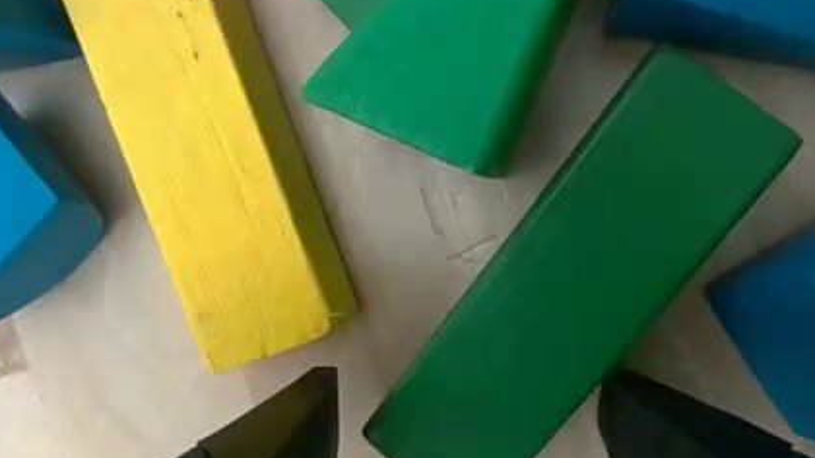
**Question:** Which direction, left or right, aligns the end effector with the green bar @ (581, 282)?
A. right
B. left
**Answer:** A. right

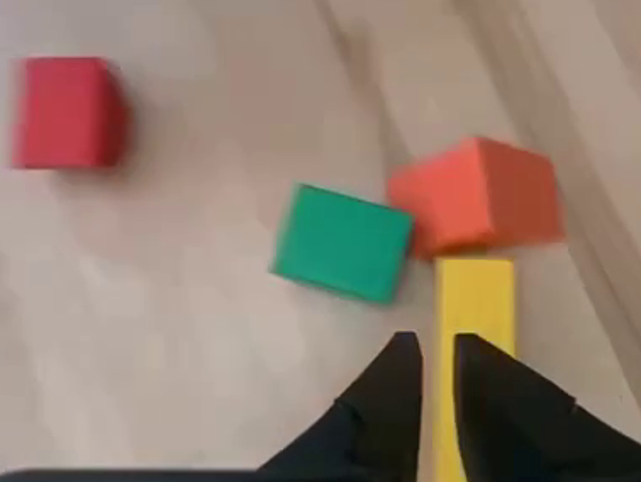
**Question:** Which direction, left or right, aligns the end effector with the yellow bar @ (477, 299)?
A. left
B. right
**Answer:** B. right

